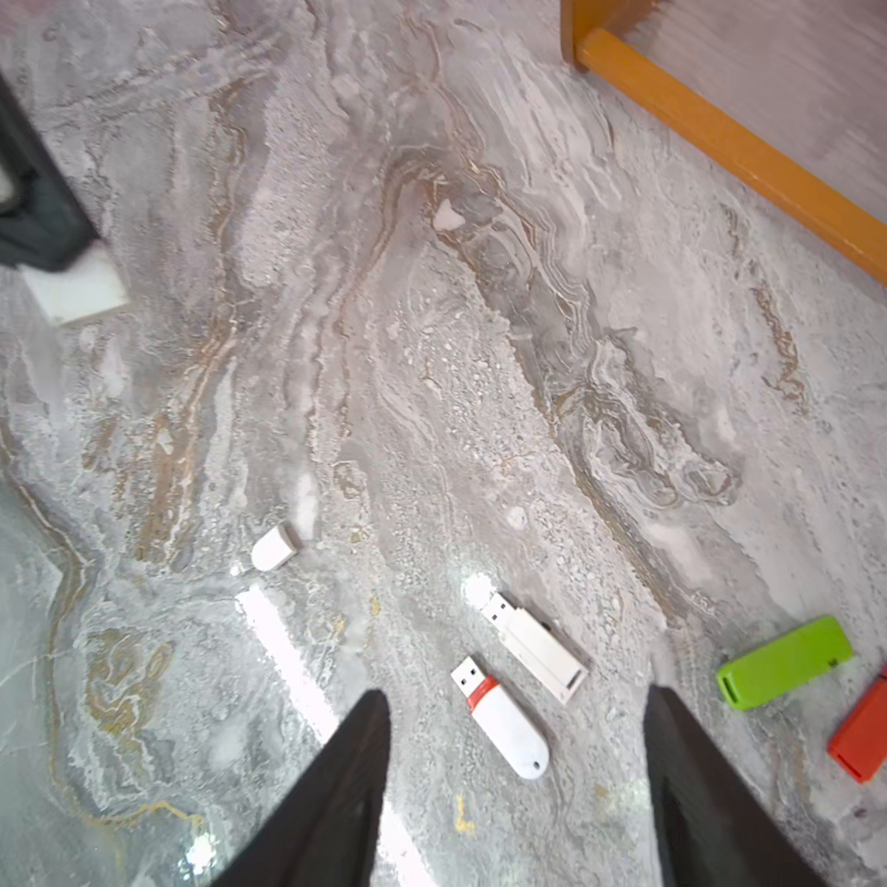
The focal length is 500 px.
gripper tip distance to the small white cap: 13.9 cm
